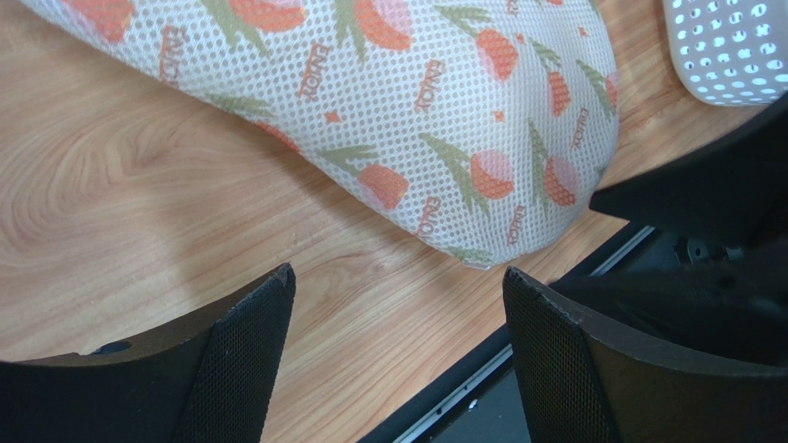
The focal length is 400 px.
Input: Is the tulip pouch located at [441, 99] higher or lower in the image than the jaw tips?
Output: higher
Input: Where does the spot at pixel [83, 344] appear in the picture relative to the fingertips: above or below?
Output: below
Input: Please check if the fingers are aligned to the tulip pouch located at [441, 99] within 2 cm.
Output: no
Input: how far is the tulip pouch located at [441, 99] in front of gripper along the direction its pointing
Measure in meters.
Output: around 0.073 m
